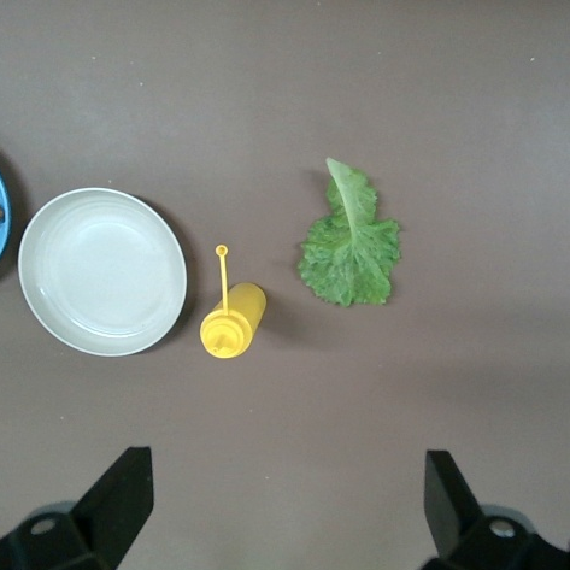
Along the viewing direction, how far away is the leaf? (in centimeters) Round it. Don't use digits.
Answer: fifty-three centimetres
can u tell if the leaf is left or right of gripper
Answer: right
